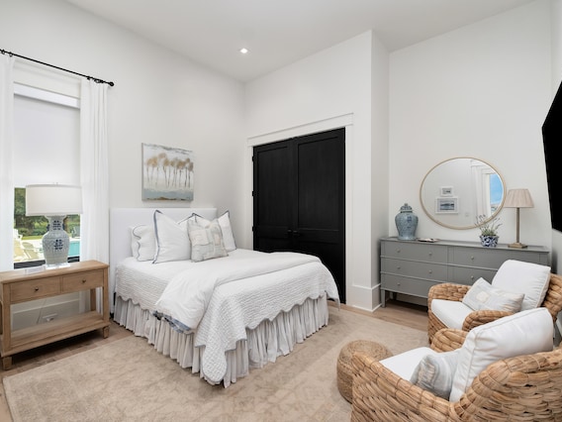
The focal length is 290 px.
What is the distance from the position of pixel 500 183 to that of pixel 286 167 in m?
2.61

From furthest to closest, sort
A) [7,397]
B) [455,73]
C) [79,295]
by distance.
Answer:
[455,73], [79,295], [7,397]

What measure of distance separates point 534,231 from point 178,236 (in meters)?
3.76

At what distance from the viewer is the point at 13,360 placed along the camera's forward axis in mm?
2296

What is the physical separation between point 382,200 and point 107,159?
133 inches

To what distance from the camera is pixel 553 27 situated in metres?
2.92

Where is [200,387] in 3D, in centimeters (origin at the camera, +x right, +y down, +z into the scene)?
(-57, 123, 199)

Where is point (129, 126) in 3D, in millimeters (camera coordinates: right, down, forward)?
(-1842, -1021, 3423)

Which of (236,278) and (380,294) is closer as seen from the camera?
(236,278)

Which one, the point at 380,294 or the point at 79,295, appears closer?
the point at 79,295

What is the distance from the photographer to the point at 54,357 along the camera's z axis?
2348mm

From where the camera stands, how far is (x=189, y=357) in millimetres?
2213

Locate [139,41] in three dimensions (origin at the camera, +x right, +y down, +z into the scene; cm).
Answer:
(-177, -211, 352)

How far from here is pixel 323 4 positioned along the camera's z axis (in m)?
3.11

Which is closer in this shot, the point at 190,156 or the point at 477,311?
the point at 477,311

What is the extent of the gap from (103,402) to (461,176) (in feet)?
13.4

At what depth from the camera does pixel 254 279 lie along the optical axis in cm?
245

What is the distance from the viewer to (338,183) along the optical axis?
389 cm

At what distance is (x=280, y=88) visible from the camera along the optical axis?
4485mm

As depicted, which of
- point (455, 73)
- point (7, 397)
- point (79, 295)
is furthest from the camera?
point (455, 73)

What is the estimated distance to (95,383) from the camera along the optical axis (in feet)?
6.56

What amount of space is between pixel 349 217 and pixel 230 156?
2180 mm

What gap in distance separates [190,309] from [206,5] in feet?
10.1
